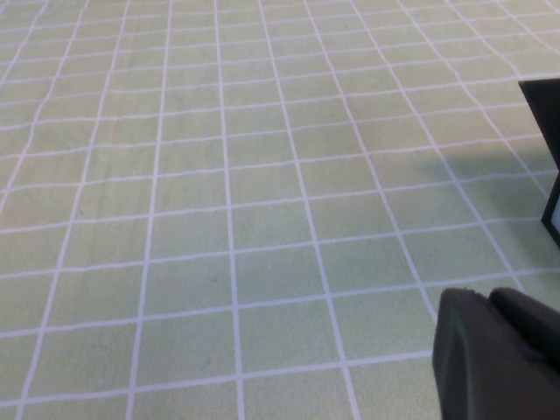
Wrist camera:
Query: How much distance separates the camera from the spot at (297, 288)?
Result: About 27.5 centimeters.
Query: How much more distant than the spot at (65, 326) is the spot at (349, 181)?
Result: By about 7.1 centimeters.
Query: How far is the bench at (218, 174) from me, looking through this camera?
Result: I'd say 35.1 centimeters.
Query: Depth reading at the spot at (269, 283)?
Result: I'd estimate 27.9 centimeters.
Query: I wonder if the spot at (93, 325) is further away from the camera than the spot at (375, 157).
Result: no
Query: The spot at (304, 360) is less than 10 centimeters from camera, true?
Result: no
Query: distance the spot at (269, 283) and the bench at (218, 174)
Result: About 10.2 centimeters.
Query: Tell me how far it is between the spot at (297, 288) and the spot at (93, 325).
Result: Straight line: 10.4 centimeters.
